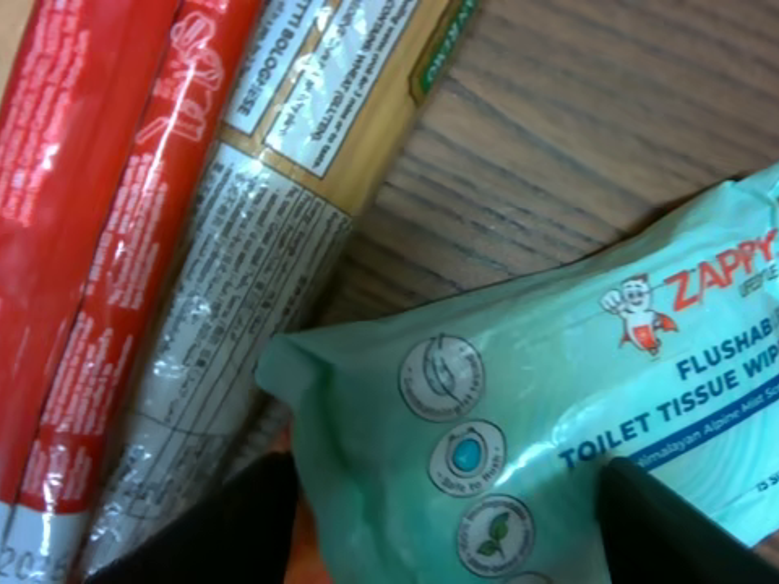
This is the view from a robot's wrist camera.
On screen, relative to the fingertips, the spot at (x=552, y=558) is lower.
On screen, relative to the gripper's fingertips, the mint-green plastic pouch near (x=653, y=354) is higher.
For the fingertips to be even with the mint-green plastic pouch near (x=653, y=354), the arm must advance 12 millimeters.
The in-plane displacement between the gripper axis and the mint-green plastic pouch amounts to 38 millimeters to the right and 20 millimeters up.
